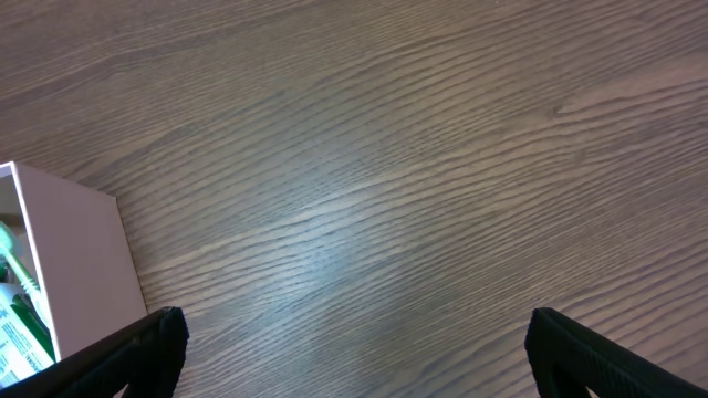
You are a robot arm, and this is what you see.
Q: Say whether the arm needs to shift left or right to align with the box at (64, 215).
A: left
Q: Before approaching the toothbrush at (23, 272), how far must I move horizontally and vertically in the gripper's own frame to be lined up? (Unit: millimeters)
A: 249 millimeters left and 93 millimeters down
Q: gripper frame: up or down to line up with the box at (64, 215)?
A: down
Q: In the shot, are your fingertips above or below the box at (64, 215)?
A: below
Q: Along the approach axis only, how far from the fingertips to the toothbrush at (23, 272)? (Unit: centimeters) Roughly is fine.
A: roughly 15 centimeters
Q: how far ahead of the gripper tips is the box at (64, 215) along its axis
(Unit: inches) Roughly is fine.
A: roughly 6 inches
